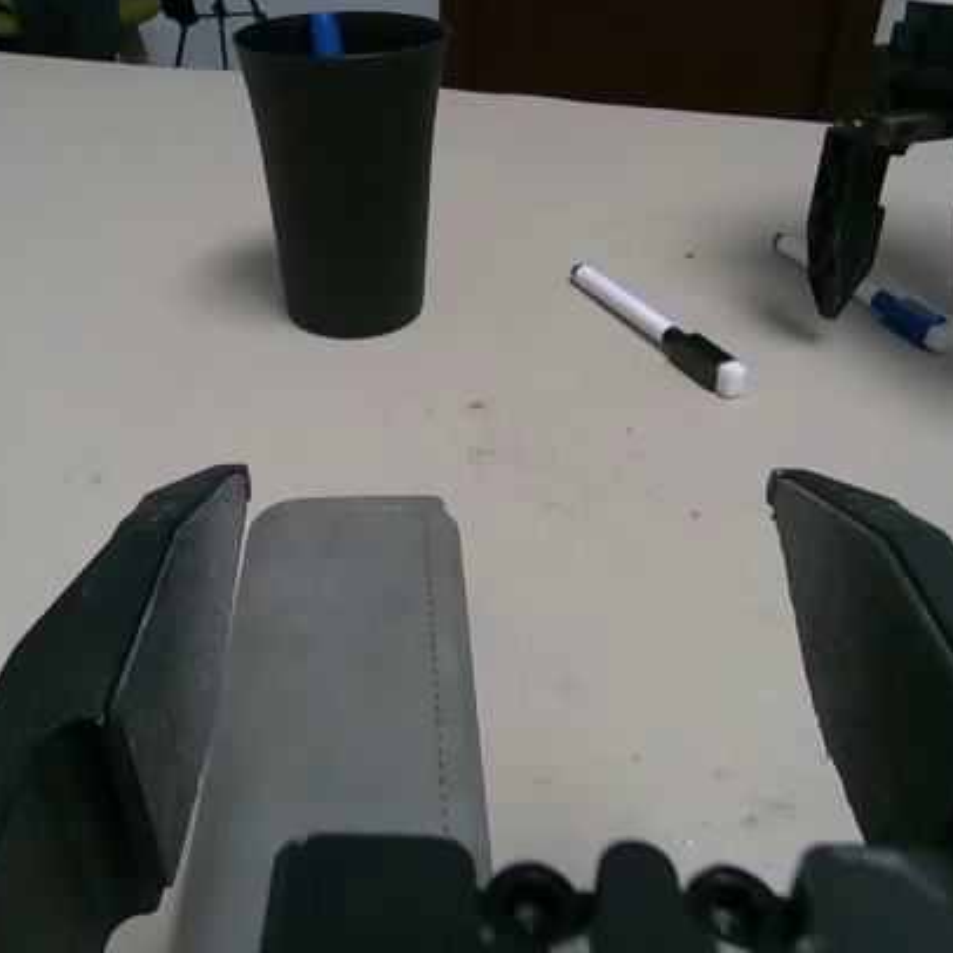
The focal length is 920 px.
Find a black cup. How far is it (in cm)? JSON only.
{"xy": [348, 167], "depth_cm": 33.5}
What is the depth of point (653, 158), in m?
0.57
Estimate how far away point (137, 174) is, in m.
0.56
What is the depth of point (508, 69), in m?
2.23
